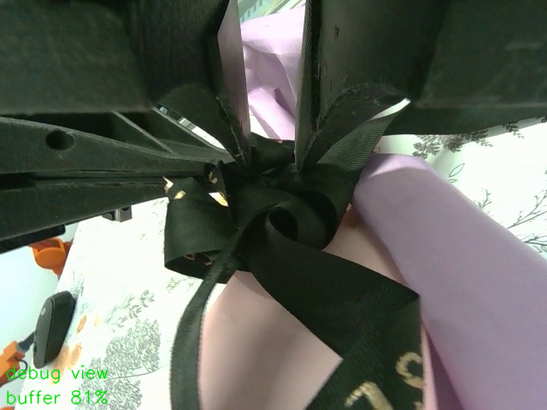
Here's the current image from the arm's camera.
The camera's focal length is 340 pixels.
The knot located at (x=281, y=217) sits 0.129 meters from the camera.
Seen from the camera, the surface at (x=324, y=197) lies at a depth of 0.134 meters.
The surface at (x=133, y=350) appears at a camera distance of 0.309 meters.
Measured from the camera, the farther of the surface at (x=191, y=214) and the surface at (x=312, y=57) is the surface at (x=191, y=214).
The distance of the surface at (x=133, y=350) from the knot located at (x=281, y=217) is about 0.260 meters.
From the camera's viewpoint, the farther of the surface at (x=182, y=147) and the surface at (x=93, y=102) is the surface at (x=182, y=147).
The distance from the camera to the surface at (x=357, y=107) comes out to 0.080 meters.
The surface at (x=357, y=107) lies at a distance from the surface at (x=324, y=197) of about 0.058 meters.
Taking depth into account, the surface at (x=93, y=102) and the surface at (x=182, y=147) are 0.133 meters apart.
